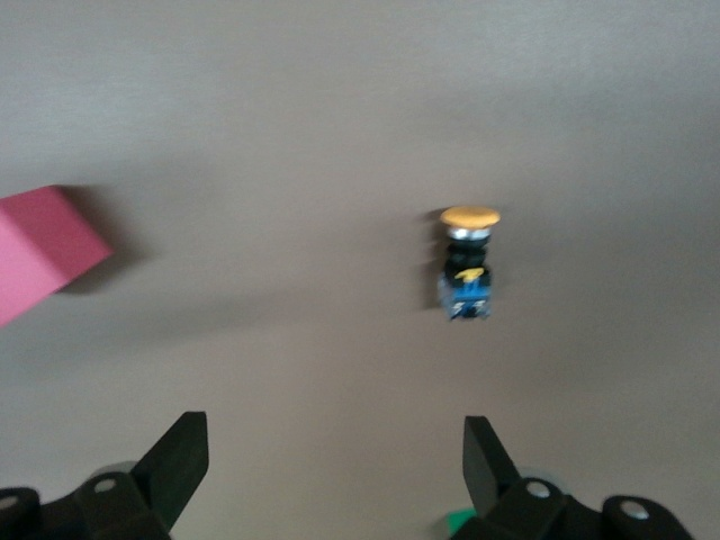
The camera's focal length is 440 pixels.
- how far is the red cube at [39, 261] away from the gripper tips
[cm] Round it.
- 21 centimetres
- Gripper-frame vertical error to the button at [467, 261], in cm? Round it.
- Up: 6 centimetres
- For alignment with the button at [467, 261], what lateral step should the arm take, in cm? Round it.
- Right: 8 centimetres
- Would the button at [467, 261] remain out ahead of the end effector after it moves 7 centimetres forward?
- Yes
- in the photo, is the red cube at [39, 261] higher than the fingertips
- Yes
